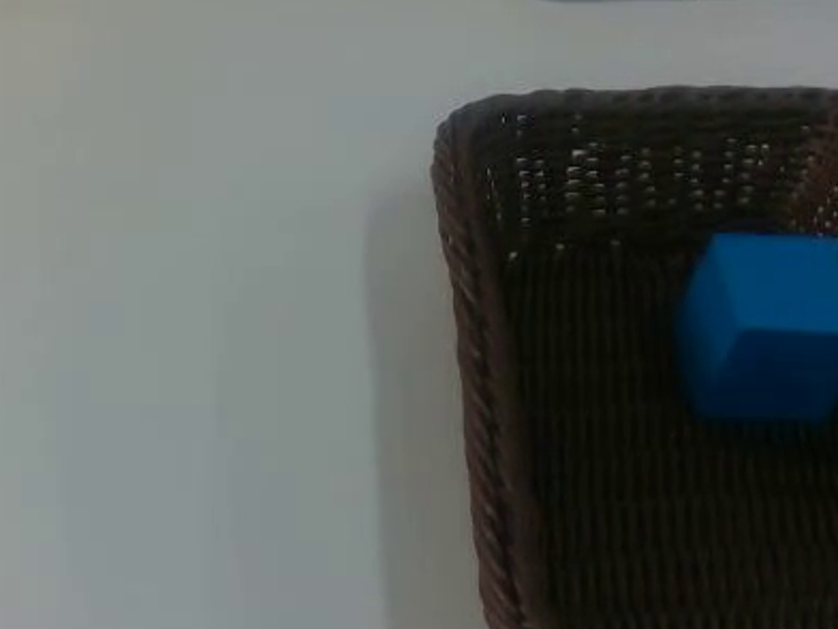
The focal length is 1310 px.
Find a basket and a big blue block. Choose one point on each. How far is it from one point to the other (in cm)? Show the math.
Basket: pixel (685, 568), depth ≈ 47.0 cm
Big blue block: pixel (774, 330), depth ≈ 47.0 cm
Gap across the image ≈ 9.0 cm
Depth gap = 47.0 - 47.0 = 0.0 cm
Distance = sqrt(gap across the image^2 + depth gap^2) = sqrt(9.0^2 + 0.0^2) = 9.0 cm
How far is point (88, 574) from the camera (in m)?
0.485
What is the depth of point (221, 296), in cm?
58.3
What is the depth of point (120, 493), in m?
0.511
